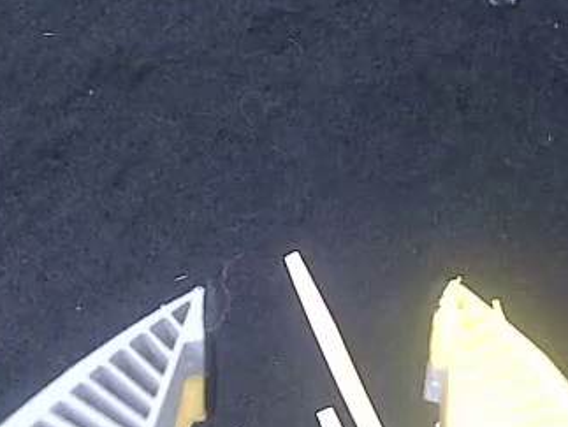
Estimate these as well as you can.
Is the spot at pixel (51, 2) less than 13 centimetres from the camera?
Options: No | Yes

No

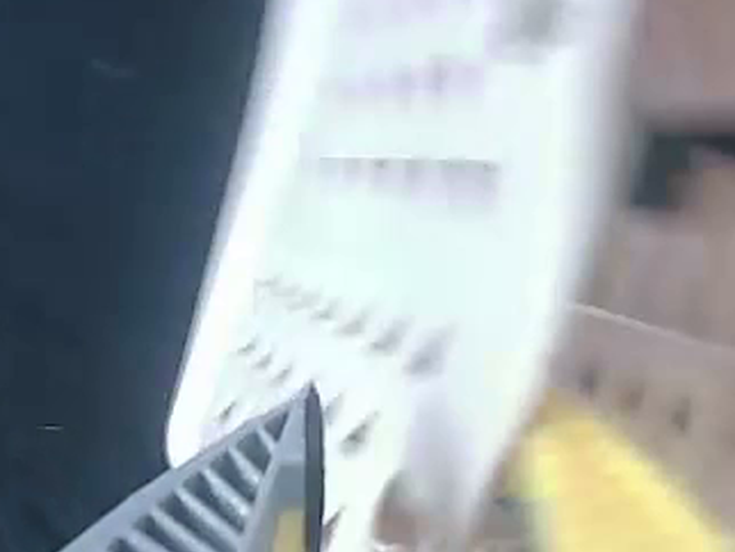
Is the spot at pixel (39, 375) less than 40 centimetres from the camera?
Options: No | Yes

Yes

